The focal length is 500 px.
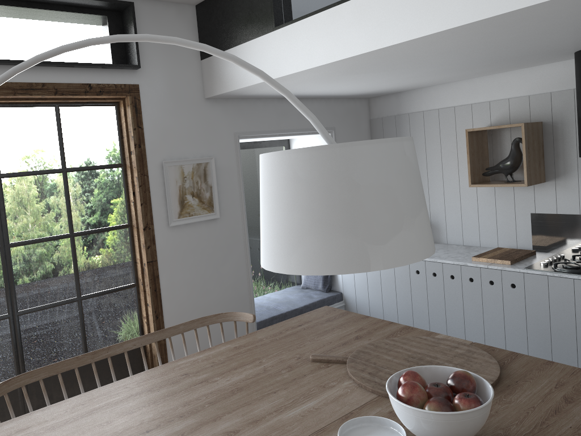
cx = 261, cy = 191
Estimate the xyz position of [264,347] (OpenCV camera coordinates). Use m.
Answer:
(0.02, 0.76, 2.44)

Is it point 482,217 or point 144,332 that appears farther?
point 482,217

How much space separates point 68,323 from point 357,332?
194 centimetres

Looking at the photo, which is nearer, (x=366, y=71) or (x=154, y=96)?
(x=366, y=71)

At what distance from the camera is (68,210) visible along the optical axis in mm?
3323

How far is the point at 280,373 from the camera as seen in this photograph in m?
2.13

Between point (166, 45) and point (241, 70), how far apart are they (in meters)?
0.63

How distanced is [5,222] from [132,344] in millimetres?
1221

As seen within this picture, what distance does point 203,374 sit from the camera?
7.19 ft

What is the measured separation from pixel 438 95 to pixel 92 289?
323cm

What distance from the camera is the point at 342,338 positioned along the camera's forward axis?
2457 mm

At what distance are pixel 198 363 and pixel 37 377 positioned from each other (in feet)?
2.36

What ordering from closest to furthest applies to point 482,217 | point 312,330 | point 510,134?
1. point 312,330
2. point 510,134
3. point 482,217

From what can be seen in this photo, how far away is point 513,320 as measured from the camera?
3.48 m

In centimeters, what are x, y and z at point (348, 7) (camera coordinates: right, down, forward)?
(45, -96, 262)

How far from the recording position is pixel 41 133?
3.22 metres

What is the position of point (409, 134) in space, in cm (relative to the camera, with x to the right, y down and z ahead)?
(137, -53, 463)

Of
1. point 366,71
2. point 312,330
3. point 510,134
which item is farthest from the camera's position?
point 510,134

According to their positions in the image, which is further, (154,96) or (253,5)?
(154,96)

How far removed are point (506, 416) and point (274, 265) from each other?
1.05 meters

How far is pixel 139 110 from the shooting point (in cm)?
348

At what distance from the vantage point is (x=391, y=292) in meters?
4.29

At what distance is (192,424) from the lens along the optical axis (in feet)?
5.85
